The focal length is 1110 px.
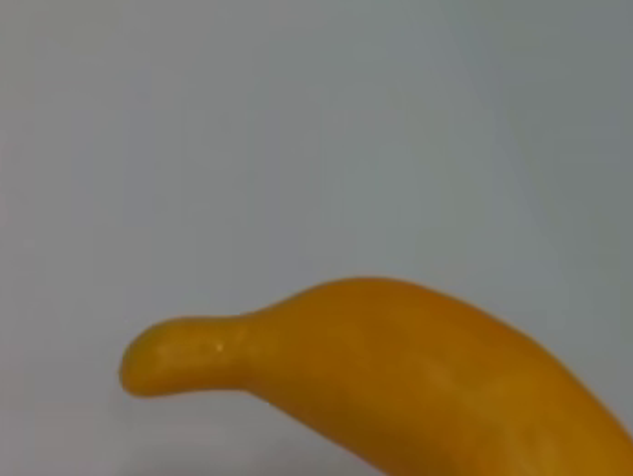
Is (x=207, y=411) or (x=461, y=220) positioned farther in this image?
(x=461, y=220)

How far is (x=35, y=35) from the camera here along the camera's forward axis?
14.95 inches

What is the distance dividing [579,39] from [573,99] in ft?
0.124

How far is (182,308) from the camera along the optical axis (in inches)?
11.93

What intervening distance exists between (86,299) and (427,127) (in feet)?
0.421

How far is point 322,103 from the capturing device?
37.0cm

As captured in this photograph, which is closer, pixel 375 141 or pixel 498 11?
pixel 375 141

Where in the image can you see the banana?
(496, 465)

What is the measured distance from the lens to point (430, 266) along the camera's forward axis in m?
0.322

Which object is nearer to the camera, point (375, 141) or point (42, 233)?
point (42, 233)

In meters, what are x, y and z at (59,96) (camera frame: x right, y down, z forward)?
(-0.082, -0.045, 0.360)

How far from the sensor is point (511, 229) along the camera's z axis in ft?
1.105

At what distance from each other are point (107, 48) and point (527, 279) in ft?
0.532

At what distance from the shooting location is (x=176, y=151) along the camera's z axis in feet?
1.139

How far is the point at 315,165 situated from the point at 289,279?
49 mm

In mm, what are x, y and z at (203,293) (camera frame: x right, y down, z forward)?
(-31, 15, 307)

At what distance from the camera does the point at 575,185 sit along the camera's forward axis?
354 millimetres

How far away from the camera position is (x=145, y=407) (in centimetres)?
28.1
